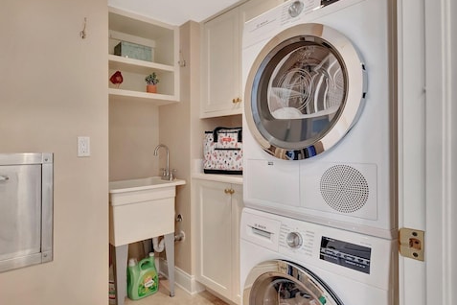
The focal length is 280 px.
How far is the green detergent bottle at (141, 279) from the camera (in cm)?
225.8
